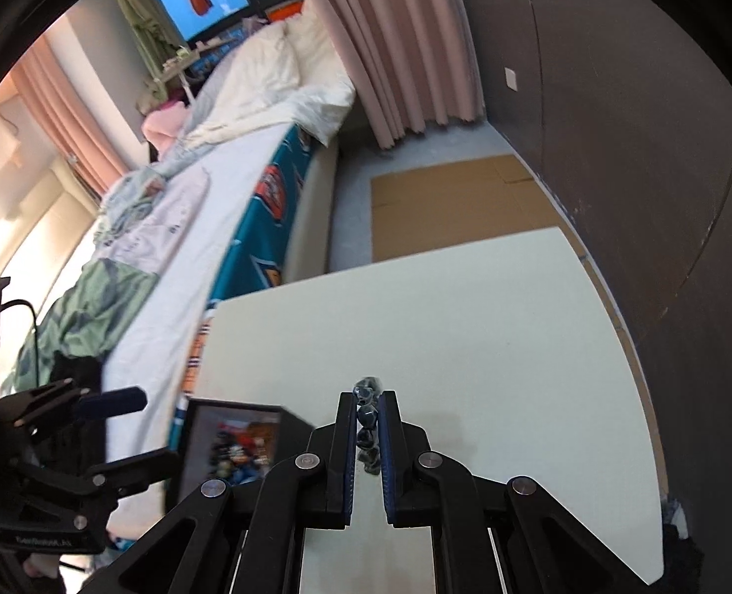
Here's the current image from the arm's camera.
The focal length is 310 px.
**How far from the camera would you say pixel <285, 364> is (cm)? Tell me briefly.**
The range from the camera to pixel <285, 364> is 29.3 cm.

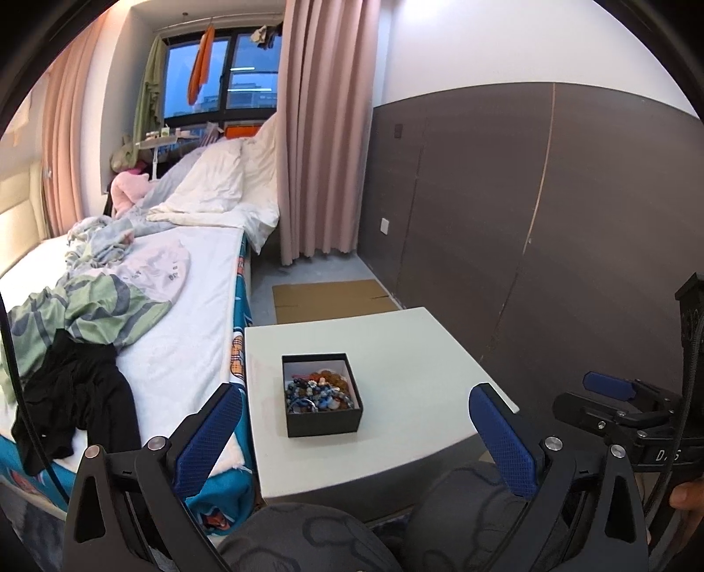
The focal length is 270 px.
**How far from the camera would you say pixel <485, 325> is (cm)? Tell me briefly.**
The range from the camera to pixel <485, 325> is 92.9 cm.

